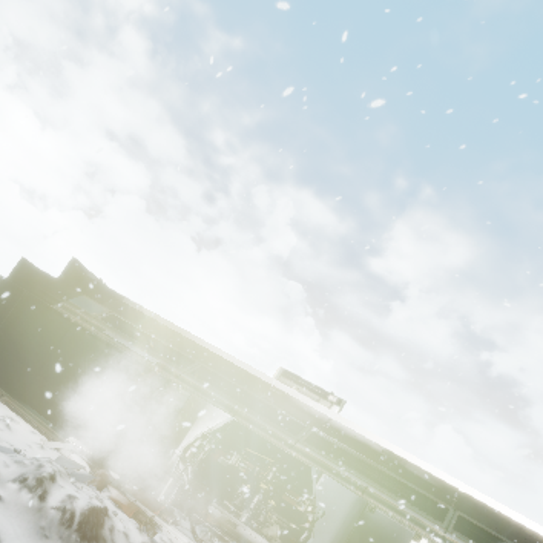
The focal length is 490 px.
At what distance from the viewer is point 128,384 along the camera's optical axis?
1232cm

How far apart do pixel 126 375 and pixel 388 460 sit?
7231mm

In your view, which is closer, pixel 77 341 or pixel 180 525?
pixel 180 525

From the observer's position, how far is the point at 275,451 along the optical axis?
58.7ft

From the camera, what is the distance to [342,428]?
1333cm

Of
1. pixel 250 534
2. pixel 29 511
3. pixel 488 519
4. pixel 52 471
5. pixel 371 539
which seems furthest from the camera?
pixel 250 534

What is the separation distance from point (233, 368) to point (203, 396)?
9.05 feet

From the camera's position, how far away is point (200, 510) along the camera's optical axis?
15.6 meters

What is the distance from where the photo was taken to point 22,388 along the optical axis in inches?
509

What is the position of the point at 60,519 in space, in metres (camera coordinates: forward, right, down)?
(7.07, -3.41, 4.01)

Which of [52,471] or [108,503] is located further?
[108,503]

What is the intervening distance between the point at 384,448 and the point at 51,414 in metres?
9.11

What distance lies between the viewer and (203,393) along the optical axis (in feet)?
40.1

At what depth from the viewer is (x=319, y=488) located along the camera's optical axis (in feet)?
31.3

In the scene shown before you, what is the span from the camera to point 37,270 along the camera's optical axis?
1625 cm

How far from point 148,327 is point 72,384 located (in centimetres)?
361

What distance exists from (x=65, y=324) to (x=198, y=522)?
7.29 meters

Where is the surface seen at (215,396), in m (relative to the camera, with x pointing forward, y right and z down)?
(12.21, -1.46, 3.26)

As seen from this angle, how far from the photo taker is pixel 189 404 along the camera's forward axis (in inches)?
453

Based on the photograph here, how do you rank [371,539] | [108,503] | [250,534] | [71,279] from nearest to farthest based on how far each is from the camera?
[108,503] < [371,539] < [250,534] < [71,279]

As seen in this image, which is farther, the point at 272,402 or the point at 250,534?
the point at 250,534

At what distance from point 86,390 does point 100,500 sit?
4600 mm

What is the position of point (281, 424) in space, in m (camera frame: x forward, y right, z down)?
(16.58, 0.33, 5.38)
